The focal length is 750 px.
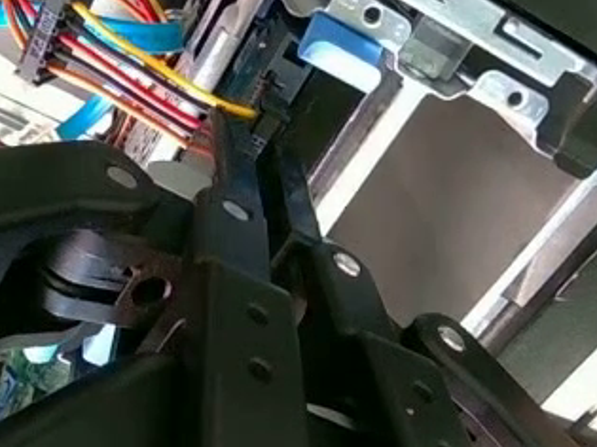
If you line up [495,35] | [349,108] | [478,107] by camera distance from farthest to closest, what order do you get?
[478,107] > [349,108] > [495,35]

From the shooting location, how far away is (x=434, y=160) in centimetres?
26.7

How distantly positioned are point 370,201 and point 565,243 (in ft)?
0.453

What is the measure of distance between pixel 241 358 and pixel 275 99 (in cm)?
8.7

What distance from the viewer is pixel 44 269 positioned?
104 mm

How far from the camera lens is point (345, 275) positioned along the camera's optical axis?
0.405ft

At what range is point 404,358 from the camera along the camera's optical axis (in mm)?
102

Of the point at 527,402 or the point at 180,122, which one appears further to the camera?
the point at 180,122

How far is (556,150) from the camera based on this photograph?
0.160m

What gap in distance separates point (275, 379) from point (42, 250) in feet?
0.129

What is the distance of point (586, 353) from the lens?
0.584 ft

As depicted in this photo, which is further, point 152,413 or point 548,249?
point 548,249

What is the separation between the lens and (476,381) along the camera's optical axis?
113 mm

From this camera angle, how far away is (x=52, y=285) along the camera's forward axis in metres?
0.106

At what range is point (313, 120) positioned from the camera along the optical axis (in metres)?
0.164

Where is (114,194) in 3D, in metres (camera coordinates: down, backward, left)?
(-0.004, -0.104, 0.026)

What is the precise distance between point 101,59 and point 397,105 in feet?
0.207

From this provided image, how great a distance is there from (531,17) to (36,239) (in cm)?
9.8

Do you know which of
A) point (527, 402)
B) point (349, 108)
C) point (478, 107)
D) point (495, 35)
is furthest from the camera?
point (478, 107)

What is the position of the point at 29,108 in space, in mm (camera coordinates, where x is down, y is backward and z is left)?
(-49, -308, 115)

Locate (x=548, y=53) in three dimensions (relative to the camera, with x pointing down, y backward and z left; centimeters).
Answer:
(-3.2, -14.7, -4.6)

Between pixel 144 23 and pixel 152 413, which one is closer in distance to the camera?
pixel 152 413
